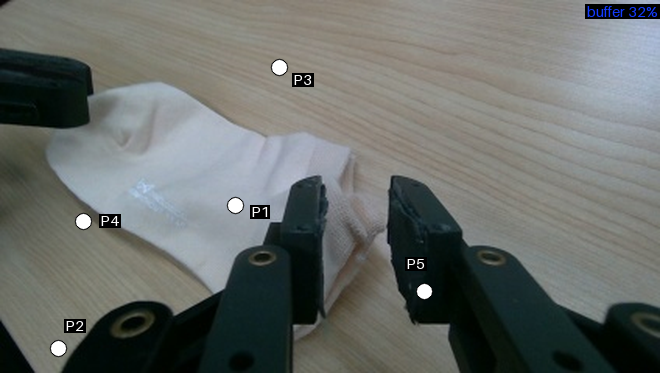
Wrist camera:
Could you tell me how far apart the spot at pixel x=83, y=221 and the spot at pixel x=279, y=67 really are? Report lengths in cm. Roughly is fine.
About 15cm.
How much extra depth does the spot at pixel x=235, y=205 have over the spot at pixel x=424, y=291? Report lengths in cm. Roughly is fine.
About 8cm.
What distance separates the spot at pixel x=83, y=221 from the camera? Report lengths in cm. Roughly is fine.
About 19cm.
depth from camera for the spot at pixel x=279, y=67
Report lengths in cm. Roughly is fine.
About 23cm.
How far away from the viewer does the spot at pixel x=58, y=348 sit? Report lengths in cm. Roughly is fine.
About 15cm.
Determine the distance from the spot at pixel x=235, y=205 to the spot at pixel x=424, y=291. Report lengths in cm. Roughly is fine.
About 11cm.
